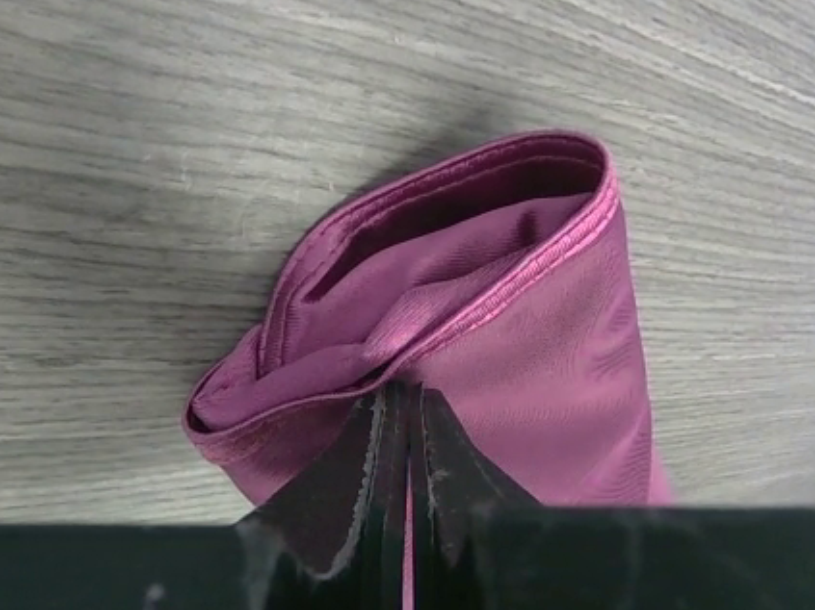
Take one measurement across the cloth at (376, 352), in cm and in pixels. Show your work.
Actual span: about 9.0 cm
Edge pixels: (200, 381), (635, 310)
Span in pixels = sqrt((635 - 200)^2 + (381 - 310)^2) = 441 px
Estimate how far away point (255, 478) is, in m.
0.144
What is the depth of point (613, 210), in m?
0.142
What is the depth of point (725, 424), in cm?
26.0
